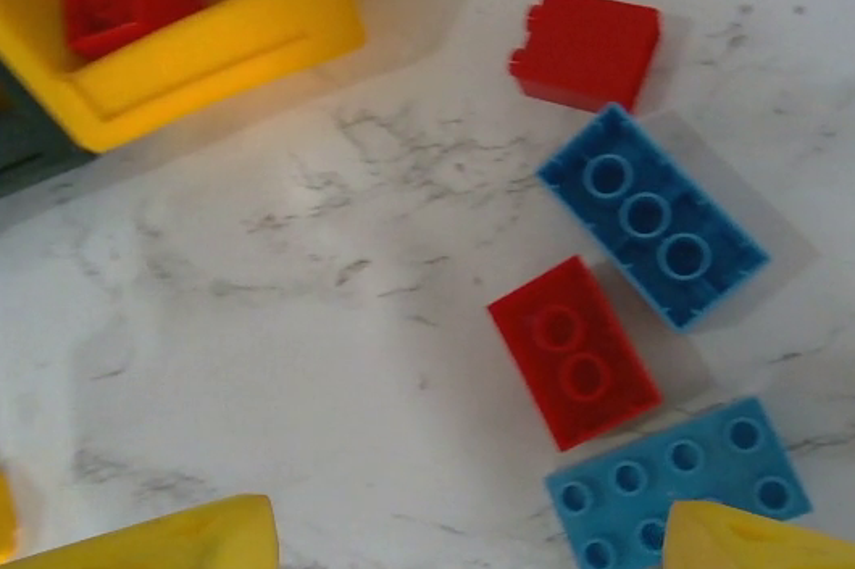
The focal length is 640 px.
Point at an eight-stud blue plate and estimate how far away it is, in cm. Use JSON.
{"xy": [678, 484], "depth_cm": 16.9}
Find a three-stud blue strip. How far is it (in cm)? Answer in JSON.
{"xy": [654, 215], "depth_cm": 18.5}
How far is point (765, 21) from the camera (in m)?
0.197
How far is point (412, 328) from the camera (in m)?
0.223
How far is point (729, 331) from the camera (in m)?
0.189
